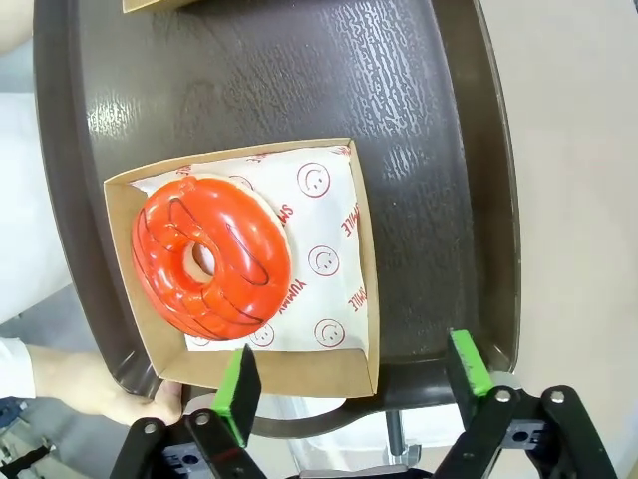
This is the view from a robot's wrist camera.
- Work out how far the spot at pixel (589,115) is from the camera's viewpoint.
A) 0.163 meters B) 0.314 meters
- B
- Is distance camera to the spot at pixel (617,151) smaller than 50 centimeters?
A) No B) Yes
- B
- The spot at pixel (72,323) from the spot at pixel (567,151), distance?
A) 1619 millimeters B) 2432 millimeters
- B
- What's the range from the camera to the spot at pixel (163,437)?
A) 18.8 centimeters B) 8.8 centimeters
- B
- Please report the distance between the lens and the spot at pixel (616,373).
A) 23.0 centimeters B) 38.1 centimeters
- B
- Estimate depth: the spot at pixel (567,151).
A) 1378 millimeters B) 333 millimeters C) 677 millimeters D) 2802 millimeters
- B
